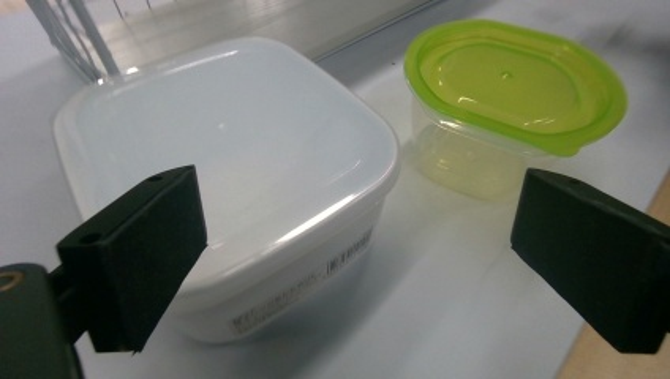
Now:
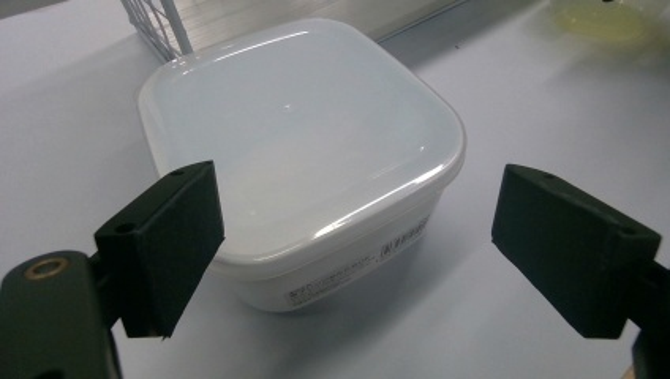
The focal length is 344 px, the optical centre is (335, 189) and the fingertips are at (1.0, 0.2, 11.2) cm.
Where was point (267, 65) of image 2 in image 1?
[199, 85]
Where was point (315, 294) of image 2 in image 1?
[261, 319]
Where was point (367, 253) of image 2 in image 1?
[312, 270]
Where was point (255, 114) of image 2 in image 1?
[188, 135]
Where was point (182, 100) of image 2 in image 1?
[106, 124]
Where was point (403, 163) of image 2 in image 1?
[342, 176]
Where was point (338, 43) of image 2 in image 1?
[273, 62]
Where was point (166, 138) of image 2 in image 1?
[90, 166]
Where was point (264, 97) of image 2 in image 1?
[197, 117]
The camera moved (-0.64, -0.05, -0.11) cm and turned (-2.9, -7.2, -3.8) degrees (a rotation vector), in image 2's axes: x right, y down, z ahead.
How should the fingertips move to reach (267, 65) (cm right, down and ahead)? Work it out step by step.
In image 1: (199, 85)
Lens distortion: small
Corrected for the turn = (199, 85) rotated by (2.9, 7.2, 3.8) degrees = (252, 63)
Parallax in x = 252 − 267 = -15 px
Pixels from centre = 252 − 335 = -83 px
Depth = (focal length × move right − pixels from centre × move ahead) ÷ parallax = (344 × (-0.64) − (-83) × (-0.11)) ÷ (-15) = (-220.16 − 9.13) ÷ (-15) = -229.29 ÷ (-15) = 15.3 cm
Right of the camera = (x − centre x) × depth ÷ focal length = (267 − 335) × 15.3 ÷ 344 = -3.0 cm
Down from the camera = (y − centre y) × depth ÷ focal length = (65 − 189) × 15.3 ÷ 344 = -5.5 cm
Offset = (right, down, depth) − fingertips = (-3.0, -5.5, 15.3) − (1.0, 0.2, 11.2) = (-4.0, -5.7, 4.1) cm
Between the fingers? no
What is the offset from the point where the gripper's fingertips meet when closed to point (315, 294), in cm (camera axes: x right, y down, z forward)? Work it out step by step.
In image 1: (261, 319)
Lens distortion: small
Corrected for the turn = (261, 319) rotated by (2.9, 7.2, 3.8) degrees = (299, 294)
Parallax in x = 299 − 315 = -16 px
Pixels from centre = 299 − 335 = -36 px
Depth = (focal length × move right − pixels from centre × move ahead) ÷ parallax = (344 × (-0.64) − (-36) × (-0.11)) ÷ (-16) = (-220.16 − 3.96) ÷ (-16) = -224.12 ÷ (-16) = 14.0 cm
Right of the camera = (x − centre x) × depth ÷ focal length = (315 − 335) × 14.0 ÷ 344 = -0.8 cm
Down from the camera = (y − centre y) × depth ÷ focal length = (294 − 189) × 14.0 ÷ 344 = 4.3 cm
Offset = (right, down, depth) − fingertips = (-0.8, 4.3, 14.0) − (1.0, 0.2, 11.2) = (-1.8, 4.1, 2.8) cm
Between the fingers? no
